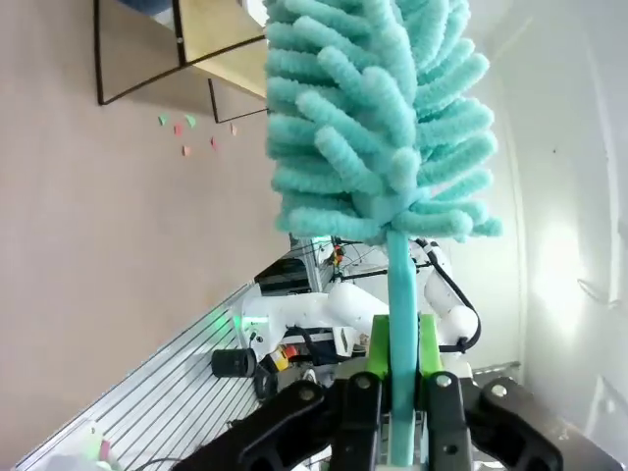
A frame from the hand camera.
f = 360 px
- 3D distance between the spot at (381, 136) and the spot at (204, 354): 874 millimeters
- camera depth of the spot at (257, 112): 1105 millimeters
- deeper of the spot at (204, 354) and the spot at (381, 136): the spot at (204, 354)
